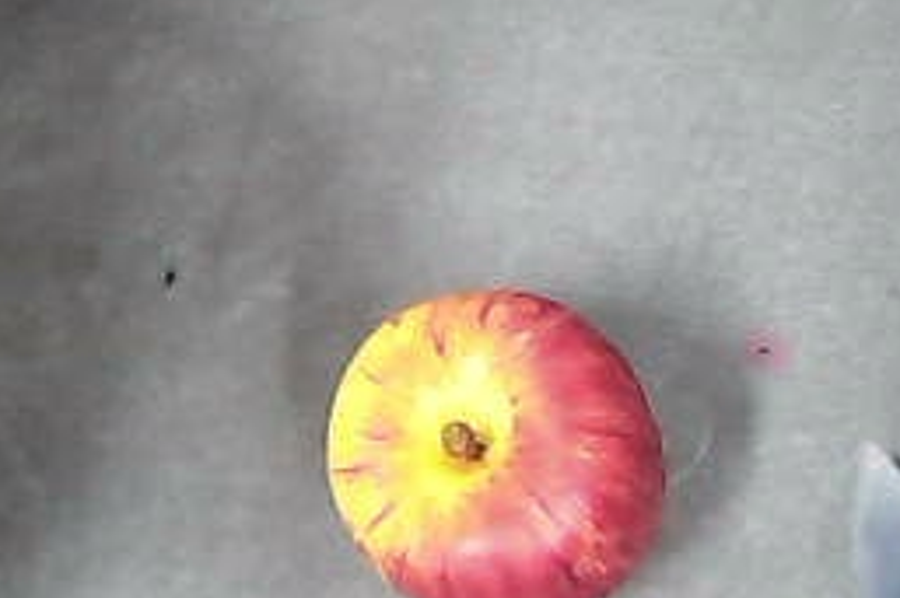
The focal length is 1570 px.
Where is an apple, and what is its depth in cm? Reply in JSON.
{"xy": [499, 456], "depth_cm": 32.3}
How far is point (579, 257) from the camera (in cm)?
40.3
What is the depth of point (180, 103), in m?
0.460
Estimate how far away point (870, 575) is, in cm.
13.4
